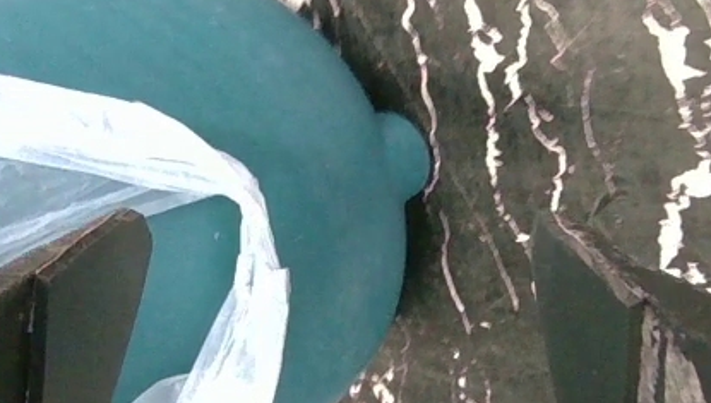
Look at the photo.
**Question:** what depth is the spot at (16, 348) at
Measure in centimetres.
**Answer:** 9.9 centimetres

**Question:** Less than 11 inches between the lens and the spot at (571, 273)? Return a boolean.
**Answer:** true

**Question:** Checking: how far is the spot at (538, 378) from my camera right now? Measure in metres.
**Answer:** 0.298 metres

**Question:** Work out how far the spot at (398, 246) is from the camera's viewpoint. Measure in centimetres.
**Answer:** 28.4 centimetres

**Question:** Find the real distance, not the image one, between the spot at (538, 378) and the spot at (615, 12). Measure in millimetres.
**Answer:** 149 millimetres

